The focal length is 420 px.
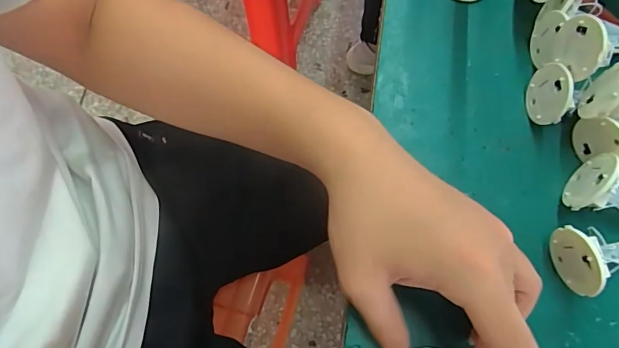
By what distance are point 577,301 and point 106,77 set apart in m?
0.336

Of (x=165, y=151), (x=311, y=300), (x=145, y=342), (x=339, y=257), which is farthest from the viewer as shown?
(x=311, y=300)

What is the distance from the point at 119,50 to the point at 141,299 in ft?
0.634

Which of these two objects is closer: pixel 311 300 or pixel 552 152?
pixel 552 152

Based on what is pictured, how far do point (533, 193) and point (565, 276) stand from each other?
0.054 metres

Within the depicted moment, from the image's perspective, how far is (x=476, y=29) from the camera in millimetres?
318

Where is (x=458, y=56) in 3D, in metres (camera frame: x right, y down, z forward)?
(0.109, -0.086, 0.308)

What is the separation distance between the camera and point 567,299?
25.4 centimetres

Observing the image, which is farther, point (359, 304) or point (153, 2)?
point (153, 2)

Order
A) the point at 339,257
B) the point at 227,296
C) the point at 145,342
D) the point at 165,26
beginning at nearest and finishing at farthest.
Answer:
the point at 339,257
the point at 165,26
the point at 145,342
the point at 227,296

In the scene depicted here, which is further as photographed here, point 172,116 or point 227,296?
point 227,296

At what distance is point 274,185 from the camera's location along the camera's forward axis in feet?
1.376

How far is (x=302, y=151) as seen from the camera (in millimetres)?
226

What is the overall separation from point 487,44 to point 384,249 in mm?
199

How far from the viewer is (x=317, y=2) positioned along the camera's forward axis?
1241 mm

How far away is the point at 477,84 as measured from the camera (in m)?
0.300

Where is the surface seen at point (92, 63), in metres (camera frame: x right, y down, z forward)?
(-0.147, -0.075, 0.286)

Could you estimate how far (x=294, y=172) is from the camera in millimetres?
424

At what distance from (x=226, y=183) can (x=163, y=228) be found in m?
0.072

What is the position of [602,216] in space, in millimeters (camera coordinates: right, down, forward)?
(180, 26, 259)

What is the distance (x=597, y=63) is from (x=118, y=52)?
29.3 cm

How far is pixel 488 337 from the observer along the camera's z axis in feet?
0.615

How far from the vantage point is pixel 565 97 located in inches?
10.30
